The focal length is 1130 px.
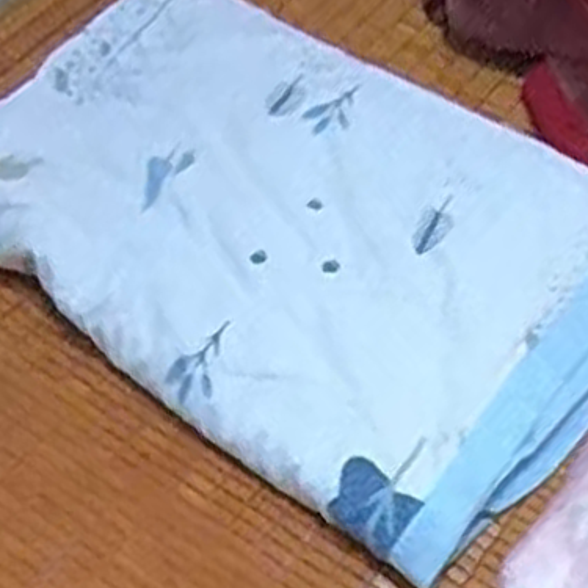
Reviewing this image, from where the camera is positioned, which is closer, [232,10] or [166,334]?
[166,334]

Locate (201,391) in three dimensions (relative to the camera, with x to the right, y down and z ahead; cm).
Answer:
(-8.2, 8.7, 100.3)

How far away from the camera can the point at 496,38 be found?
53.43 inches

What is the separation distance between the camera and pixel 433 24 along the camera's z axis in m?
1.385

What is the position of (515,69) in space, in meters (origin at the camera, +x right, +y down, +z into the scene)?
(0.260, -0.262, 1.340)

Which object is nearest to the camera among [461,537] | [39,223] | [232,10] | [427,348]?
[461,537]

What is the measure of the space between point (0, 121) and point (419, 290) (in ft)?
1.639

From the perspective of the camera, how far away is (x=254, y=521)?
97.0 cm

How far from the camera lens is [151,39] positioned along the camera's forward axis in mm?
1306

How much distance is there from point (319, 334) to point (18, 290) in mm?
327

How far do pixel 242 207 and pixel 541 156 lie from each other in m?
0.303

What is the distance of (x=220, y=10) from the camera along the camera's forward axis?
53.32 inches

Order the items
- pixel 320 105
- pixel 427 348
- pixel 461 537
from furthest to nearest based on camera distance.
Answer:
pixel 320 105 → pixel 427 348 → pixel 461 537

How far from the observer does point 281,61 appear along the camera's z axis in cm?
128.2

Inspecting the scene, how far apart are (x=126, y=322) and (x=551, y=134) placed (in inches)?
21.84

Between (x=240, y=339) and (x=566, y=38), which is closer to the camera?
(x=240, y=339)

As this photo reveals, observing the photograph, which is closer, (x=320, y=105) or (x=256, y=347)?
(x=256, y=347)

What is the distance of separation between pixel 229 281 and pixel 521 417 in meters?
0.298

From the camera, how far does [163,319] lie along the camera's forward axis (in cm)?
103.5

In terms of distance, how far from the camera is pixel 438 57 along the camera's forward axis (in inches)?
54.14

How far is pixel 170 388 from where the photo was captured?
1.012m

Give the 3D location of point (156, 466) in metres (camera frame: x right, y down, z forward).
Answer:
(-0.123, 0.154, 1.005)

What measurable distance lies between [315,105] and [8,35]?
41.4 cm
